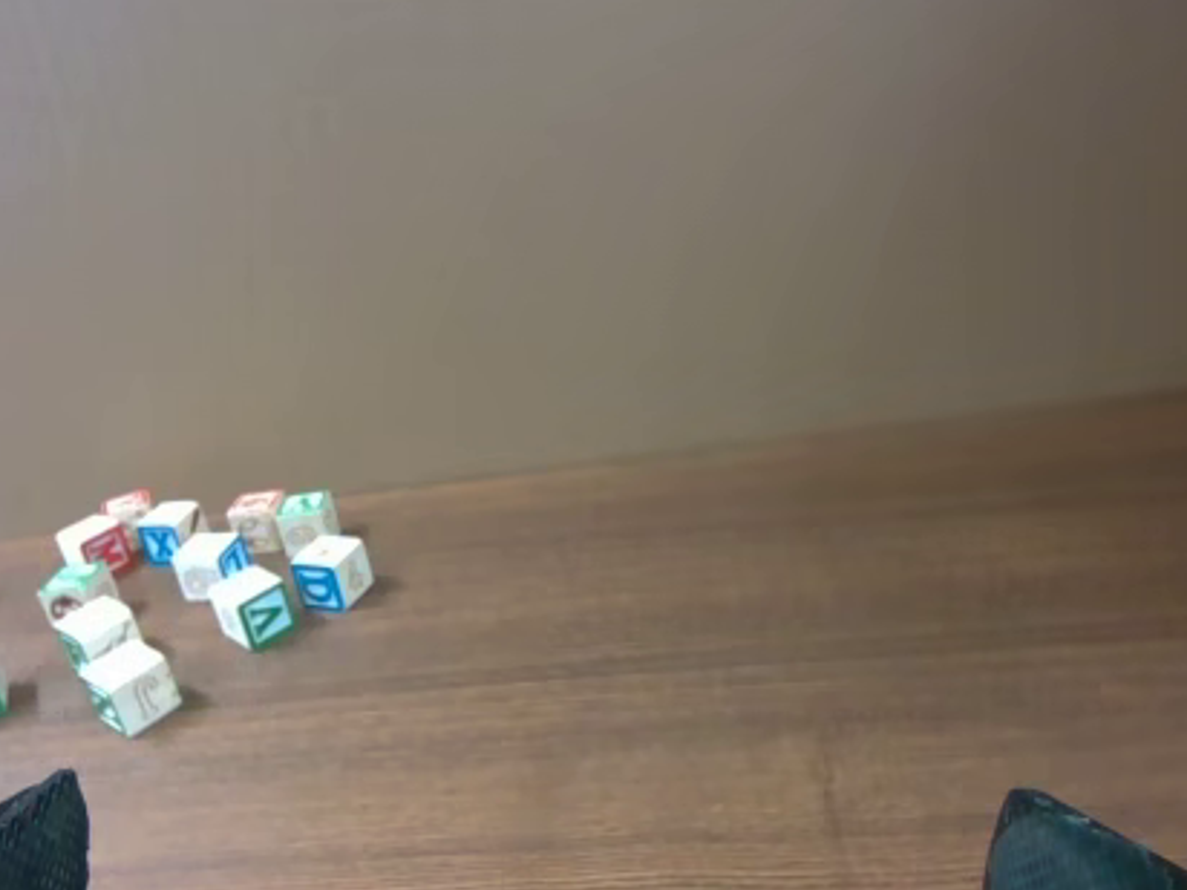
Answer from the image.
Does the green-marked cube at <249, 597> fit in 7 centimetres of space side to side?
yes
Is the red-edged pale cube at <90, 540> nearer to the camera than the plain cube at <128, 681>, or the other way round?
the plain cube
How far is the red-edged pale cube at <90, 540> to the plain cube at <128, 681> (cm)?
18.6 centimetres
